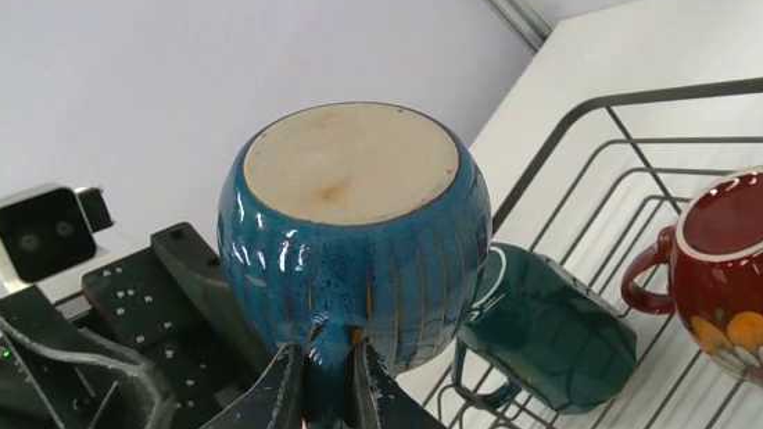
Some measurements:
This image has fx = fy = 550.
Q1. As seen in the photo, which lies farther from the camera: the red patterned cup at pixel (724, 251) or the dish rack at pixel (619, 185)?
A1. The dish rack.

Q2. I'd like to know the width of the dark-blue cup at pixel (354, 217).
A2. 8.0 centimetres.

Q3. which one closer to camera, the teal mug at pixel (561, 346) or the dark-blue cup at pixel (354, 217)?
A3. The dark-blue cup.

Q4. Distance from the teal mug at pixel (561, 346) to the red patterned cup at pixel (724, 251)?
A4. 10.7 centimetres.

